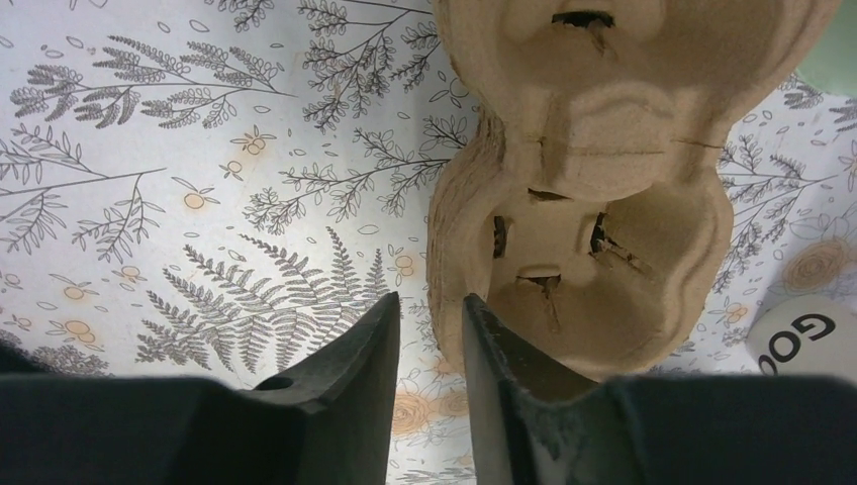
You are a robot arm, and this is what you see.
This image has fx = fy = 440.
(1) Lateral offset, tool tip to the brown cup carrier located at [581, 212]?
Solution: Right by 63mm.
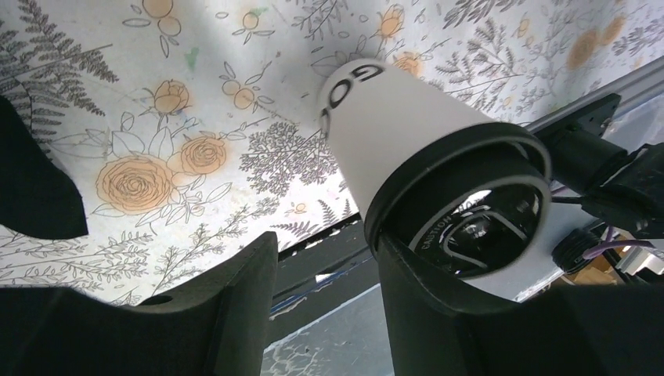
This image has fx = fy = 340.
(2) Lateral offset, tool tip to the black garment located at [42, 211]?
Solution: Left by 136mm.
